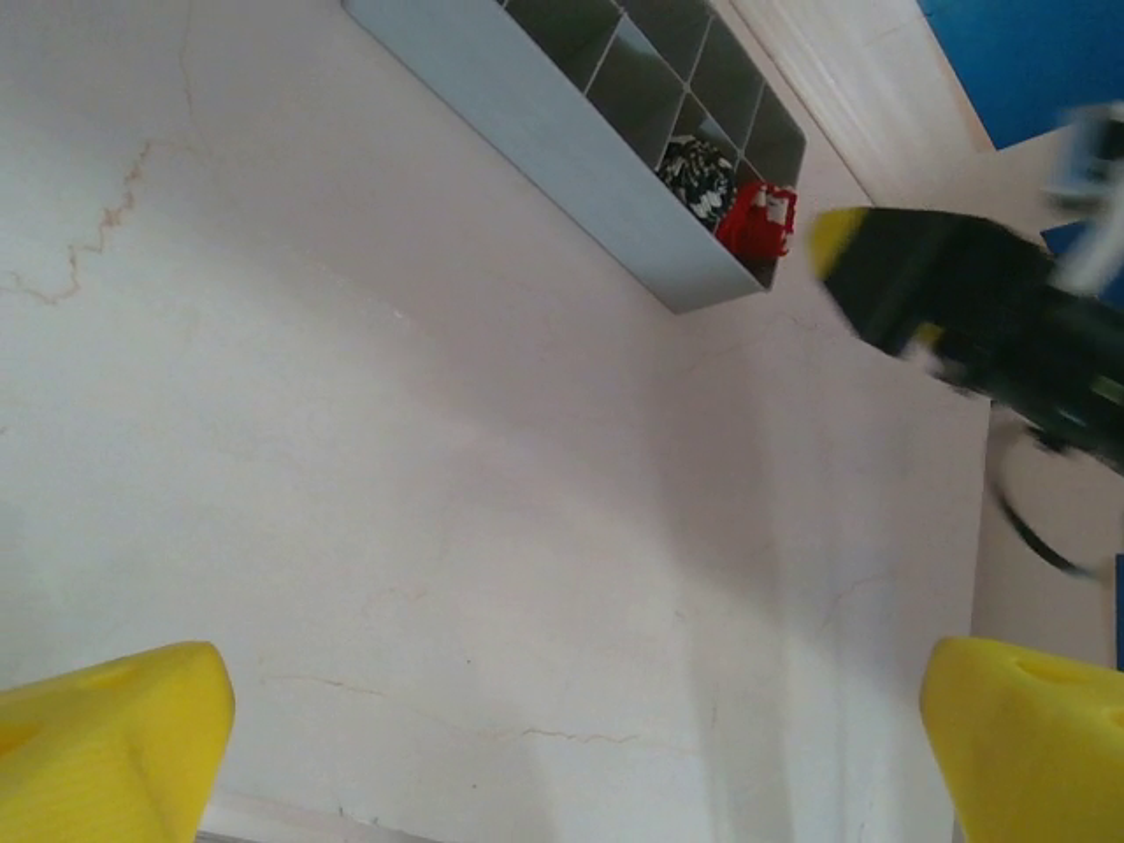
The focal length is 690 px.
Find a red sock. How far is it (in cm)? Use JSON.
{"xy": [759, 220], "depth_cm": 45.9}
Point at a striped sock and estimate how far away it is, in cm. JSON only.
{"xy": [703, 171], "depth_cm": 44.5}
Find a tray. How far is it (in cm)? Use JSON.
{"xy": [527, 106], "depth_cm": 39.0}
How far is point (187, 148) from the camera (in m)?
0.31
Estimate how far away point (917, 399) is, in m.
0.78
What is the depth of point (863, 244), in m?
0.29
